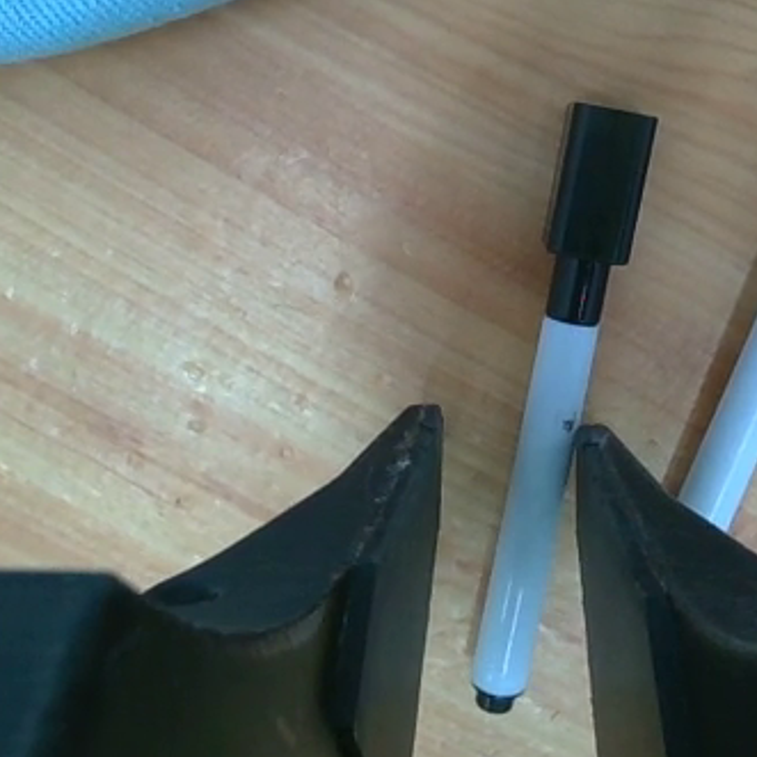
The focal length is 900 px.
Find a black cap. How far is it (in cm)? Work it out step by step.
Pixel: (611, 142)
Edges: (584, 258), (614, 110)
Apparent span = sqrt((614 - 584)**2 + (258 - 110)**2) = 151 px
Physical span ~ 2.2 cm
Depth = focal length * physical span / apparent span = 900 * 2.2 / 151 = 13.1 cm
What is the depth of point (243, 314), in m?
0.148
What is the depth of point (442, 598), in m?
0.159
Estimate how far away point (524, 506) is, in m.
0.149
